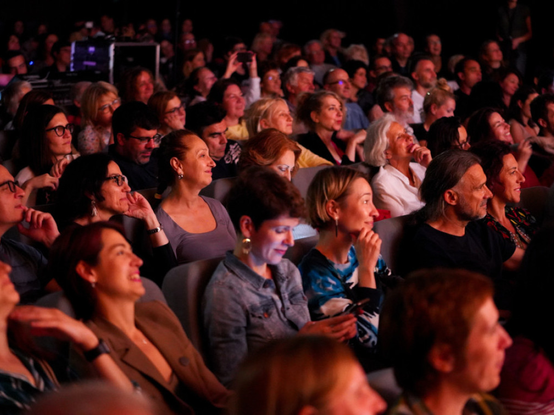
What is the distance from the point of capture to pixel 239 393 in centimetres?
242

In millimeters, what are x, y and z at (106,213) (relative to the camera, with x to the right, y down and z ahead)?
(-713, 24, 5770)

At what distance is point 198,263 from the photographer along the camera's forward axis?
445cm

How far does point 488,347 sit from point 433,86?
395 inches

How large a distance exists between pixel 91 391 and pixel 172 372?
79.0 inches

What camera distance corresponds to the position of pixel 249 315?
4.19 metres

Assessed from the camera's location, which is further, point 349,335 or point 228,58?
point 228,58

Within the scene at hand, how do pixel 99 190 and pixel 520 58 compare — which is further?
pixel 520 58

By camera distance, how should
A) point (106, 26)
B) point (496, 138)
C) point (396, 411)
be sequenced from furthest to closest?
point (106, 26), point (496, 138), point (396, 411)

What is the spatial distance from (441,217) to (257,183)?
1858 mm

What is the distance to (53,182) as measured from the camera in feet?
23.0

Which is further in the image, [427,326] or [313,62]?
[313,62]

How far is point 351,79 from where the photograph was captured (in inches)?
566

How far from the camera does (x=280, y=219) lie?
4.23 meters

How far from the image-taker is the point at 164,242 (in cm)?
564

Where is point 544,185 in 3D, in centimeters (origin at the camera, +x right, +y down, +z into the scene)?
(177, -15, 912)

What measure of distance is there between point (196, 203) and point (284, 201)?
2.18 metres

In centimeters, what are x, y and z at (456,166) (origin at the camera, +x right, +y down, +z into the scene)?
(77, -18, 596)

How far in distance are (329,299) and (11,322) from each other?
1607 mm

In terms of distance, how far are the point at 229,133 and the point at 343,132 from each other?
89cm

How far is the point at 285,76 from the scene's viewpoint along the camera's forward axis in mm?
12742

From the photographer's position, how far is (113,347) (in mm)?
3600

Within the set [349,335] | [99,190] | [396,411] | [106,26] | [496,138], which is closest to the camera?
[396,411]
